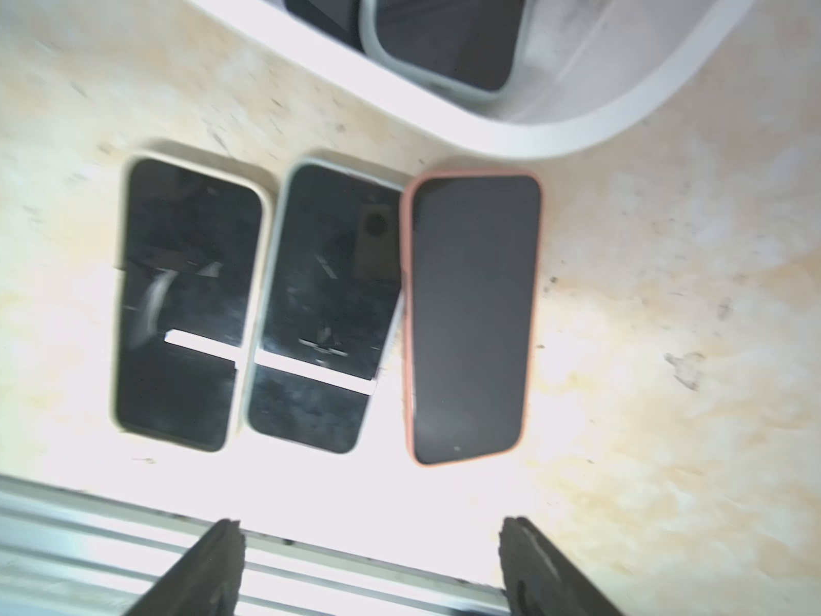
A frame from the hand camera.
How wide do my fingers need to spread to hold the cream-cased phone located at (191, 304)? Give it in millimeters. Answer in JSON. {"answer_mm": 71}
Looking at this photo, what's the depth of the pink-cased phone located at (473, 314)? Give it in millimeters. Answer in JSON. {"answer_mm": 191}
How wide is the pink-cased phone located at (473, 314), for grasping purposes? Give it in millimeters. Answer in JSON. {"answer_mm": 71}
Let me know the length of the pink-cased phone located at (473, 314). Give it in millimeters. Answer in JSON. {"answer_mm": 155}
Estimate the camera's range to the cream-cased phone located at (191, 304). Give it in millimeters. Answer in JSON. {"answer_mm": 188}
